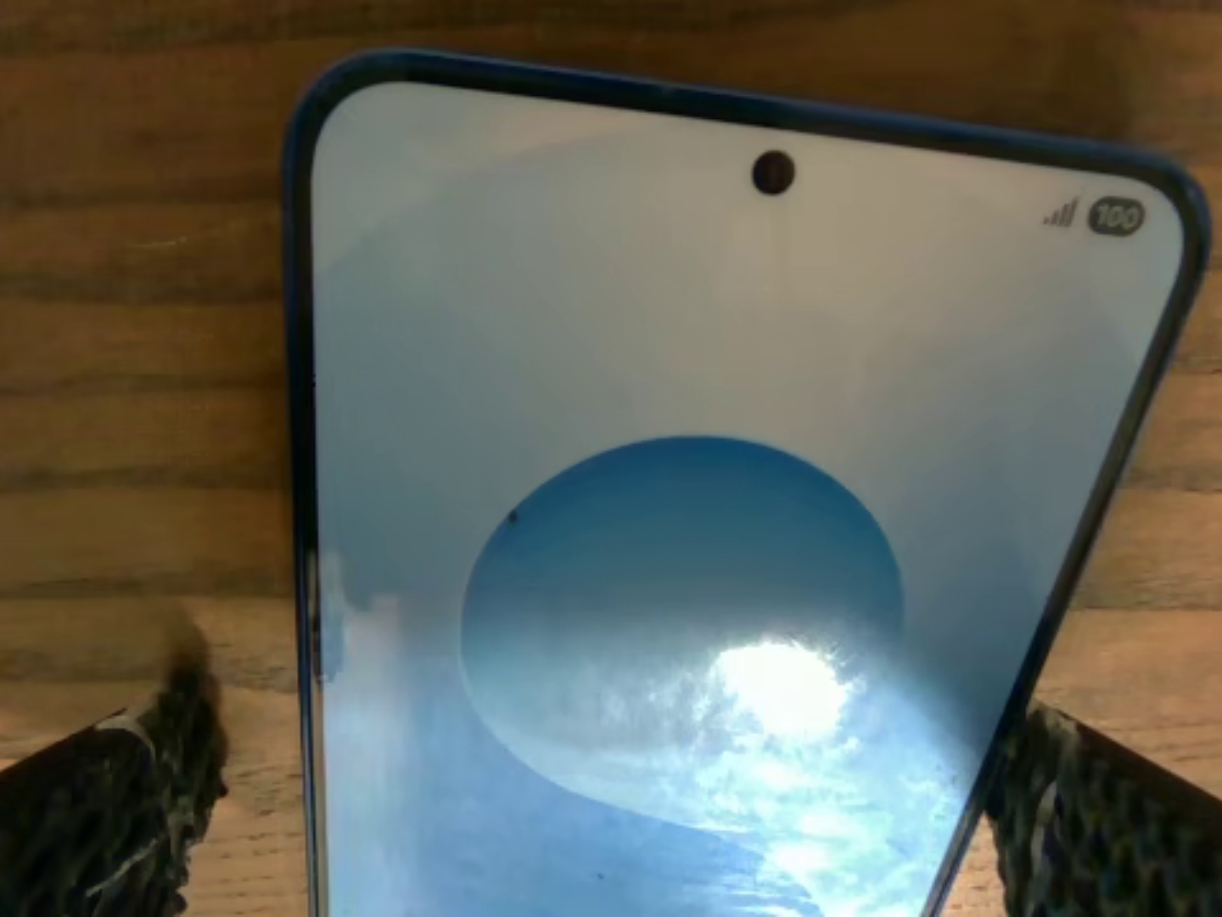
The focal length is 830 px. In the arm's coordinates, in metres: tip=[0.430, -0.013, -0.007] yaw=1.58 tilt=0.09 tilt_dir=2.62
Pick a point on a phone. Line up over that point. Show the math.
Phone: at (734, 342)
Spot straight below the gripper: (599, 751)
Gap right in the image ≈ 0.011 m
Gap up in the image ≈ 0.049 m
Image right, in the arm's axes = (cos(yaw), sin(yaw)) = (cos(1.58), sin(1.58)) = (-0.009, 1.000)
Image up, in the arm's axes = (-sin(yaw), cos(yaw)) = (-1.000, -0.009)
Move = gap right × image right + gap up × image up = 0.011 × (-0.009, 1.000) + 0.049 × (-1.000, -0.009) = (-0.049, 0.011) m
Goal = tip + move = (0.430, -0.013) + (-0.049, 0.011) = (0.381, -0.002) m
Distance to move = √((-0.049)² + 0.011²) = 0.050 m
Lined up already (within 0.02 m)? 0.050 ≥ 0.02, so no
